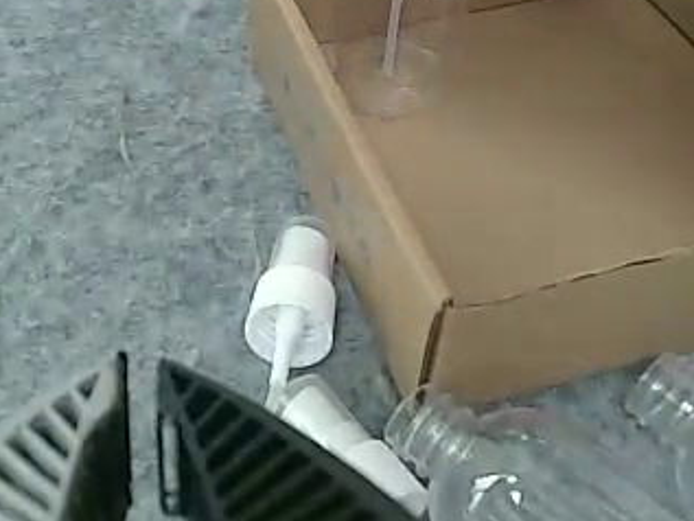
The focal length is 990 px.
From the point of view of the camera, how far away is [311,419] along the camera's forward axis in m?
0.264

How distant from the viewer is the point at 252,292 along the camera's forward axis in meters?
0.323

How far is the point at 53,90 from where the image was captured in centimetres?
38.3

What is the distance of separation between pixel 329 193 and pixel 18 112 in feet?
0.457

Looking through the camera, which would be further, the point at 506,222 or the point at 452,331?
the point at 506,222

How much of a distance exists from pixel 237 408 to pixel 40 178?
0.839 feet

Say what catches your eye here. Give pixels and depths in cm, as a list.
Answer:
- box floor [592,169]: 36.3 cm

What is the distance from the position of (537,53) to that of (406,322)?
0.174 meters

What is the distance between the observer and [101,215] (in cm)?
34.2

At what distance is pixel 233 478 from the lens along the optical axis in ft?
0.354

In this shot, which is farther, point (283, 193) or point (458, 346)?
point (283, 193)

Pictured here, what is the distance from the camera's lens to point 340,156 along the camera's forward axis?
29.4 centimetres

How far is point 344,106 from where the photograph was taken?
28.7cm

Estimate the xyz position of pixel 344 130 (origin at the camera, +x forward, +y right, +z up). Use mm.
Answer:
(282, -1, 37)

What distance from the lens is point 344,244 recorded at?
1.037ft

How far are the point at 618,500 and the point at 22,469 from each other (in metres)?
0.202

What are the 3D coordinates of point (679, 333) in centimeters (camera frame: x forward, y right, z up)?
(29.1, 9.3, -2.0)
